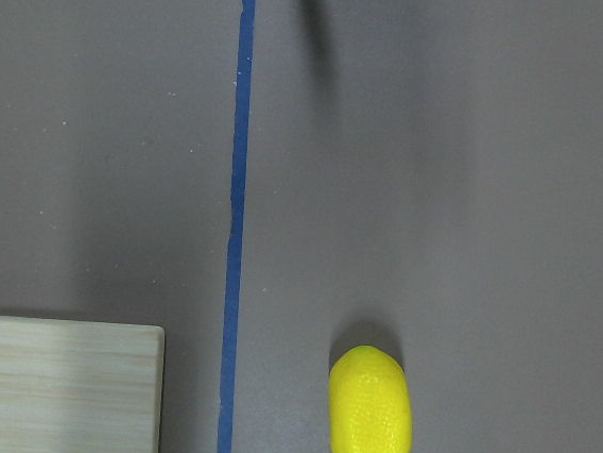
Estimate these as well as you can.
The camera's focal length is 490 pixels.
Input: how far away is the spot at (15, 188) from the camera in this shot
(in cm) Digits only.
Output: 35.0
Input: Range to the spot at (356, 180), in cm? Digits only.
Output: 34.8
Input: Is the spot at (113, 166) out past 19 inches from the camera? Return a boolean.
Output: False
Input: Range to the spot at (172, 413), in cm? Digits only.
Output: 34.7
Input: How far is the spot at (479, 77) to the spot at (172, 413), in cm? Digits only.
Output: 32.2
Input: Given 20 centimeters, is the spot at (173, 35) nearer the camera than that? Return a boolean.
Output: False
